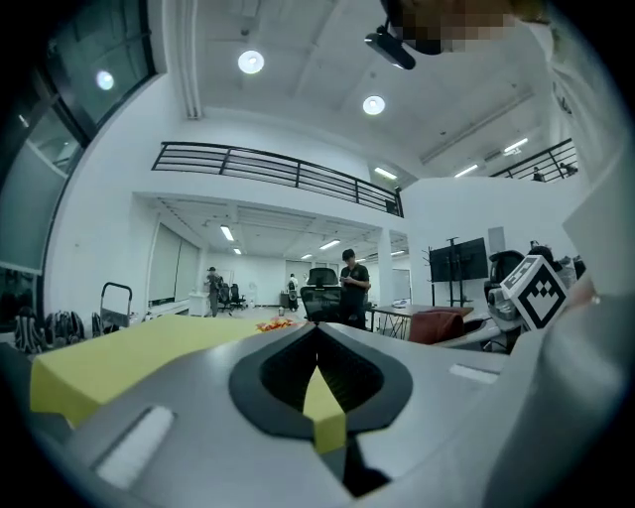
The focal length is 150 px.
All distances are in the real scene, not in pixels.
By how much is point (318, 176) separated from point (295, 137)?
1.34 meters

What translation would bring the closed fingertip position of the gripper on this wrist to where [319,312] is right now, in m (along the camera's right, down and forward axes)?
(0.028, 0.611, 1.425)

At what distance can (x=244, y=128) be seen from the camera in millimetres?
2798

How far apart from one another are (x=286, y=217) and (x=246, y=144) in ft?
6.37

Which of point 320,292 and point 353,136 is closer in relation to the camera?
point 320,292

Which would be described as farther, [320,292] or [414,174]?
[414,174]

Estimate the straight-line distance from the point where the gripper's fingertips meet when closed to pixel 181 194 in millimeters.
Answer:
3174

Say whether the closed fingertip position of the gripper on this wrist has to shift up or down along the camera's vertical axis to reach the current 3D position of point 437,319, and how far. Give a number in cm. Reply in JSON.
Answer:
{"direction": "down", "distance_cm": 4.6}

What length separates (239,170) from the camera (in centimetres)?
249.5

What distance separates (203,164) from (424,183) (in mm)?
5204

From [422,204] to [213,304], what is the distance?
6826mm

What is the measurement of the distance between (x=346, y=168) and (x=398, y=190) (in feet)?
6.26

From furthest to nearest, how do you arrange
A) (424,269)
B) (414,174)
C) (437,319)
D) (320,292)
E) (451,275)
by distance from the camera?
(414,174)
(424,269)
(451,275)
(320,292)
(437,319)

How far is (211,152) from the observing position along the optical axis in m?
2.33

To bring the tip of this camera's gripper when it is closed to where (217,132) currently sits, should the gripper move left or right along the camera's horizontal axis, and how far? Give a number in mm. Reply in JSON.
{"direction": "left", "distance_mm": 2260}

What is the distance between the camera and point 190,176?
6.579ft

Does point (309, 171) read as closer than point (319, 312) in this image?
No

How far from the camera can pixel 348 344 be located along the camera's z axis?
0.245 ft

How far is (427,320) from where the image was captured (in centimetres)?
17.5

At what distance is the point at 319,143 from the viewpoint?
3.62m

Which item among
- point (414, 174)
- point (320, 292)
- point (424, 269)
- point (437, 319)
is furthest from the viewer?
point (414, 174)

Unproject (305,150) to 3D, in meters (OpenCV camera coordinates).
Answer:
(-0.290, -2.523, 3.363)

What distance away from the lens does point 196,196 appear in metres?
2.14

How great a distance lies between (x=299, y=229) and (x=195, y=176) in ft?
9.10

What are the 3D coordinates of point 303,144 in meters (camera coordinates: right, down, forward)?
(-0.346, -2.726, 3.375)

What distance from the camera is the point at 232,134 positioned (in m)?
2.65

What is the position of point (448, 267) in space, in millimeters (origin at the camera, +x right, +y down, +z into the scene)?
(2556, 334, 2332)
